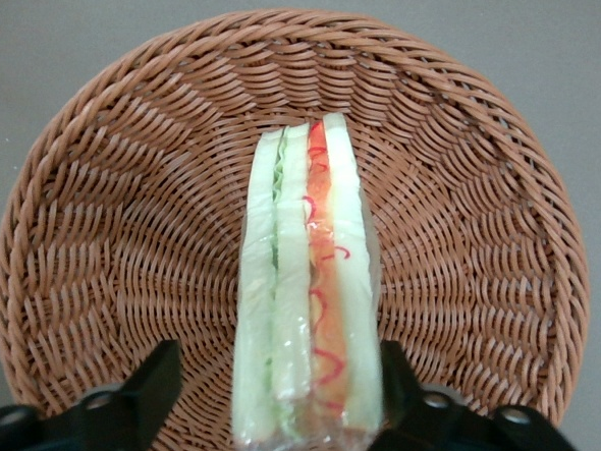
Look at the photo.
Based on this photo, what's the distance between the sandwich at (308, 292) and pixel (592, 162)?
Options: 29.5 centimetres | 41.4 centimetres | 21.1 centimetres | 15.1 centimetres
21.1 centimetres
which one closer to camera, the sandwich at (308, 292) or pixel (294, 22)?
Options: the sandwich at (308, 292) | pixel (294, 22)
the sandwich at (308, 292)
Work out which of pixel (527, 149) and pixel (592, 162) is closer to the camera.
Options: pixel (527, 149) | pixel (592, 162)
pixel (527, 149)
How far into the scene is pixel (305, 388), counting from the camera?
Options: 32.8 centimetres | 54.4 centimetres | 11.9 centimetres | 19.8 centimetres
11.9 centimetres
Pixel (391, 363) is how far from the camera?
Options: 13.0 centimetres | 18.8 centimetres
13.0 centimetres
Taking depth into account, what's the distance between pixel (294, 22) and pixel (305, 388)?
Options: 30.0 centimetres | 15.3 centimetres
15.3 centimetres
In this photo, does pixel (179, 337) lie less than 20 centimetres from the point the shot was taken from?
Options: Yes | No
No
